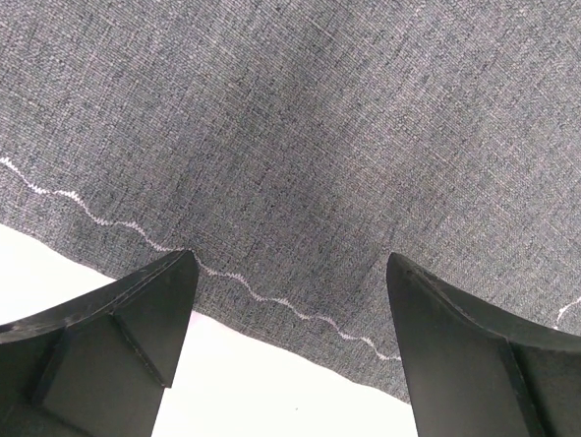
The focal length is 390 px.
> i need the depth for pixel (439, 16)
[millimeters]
Roughly 137 millimeters
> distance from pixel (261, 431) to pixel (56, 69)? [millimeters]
Roughly 175 millimeters
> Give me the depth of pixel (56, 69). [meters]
Roughly 0.126 meters
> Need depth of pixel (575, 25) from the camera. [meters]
Roughly 0.144 meters
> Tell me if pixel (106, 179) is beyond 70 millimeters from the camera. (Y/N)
Y
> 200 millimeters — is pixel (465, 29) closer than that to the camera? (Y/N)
Y
